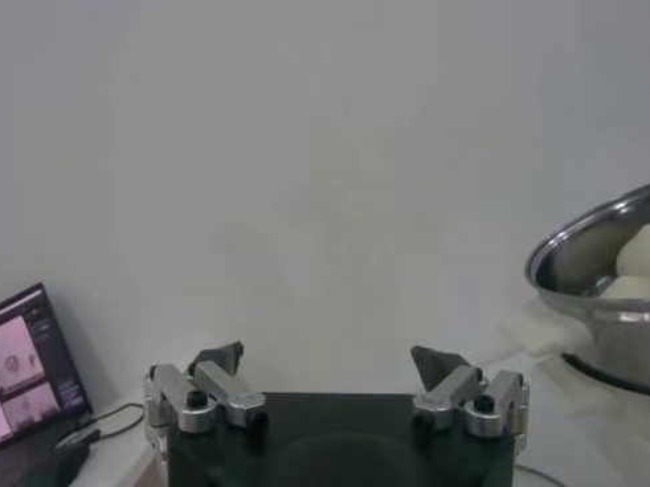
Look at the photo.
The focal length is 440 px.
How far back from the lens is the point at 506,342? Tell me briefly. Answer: 71.0 cm or so.
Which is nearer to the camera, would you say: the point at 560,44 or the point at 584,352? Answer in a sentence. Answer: The point at 584,352 is closer to the camera.
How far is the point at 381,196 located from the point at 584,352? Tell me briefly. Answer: Around 41.0 cm.
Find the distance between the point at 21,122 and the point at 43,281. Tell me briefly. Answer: Close to 29.1 cm.
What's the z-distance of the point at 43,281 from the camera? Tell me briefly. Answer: Around 80.0 cm.
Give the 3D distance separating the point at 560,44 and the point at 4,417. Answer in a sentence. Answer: I get 113.1 cm.
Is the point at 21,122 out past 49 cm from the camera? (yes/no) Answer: Yes
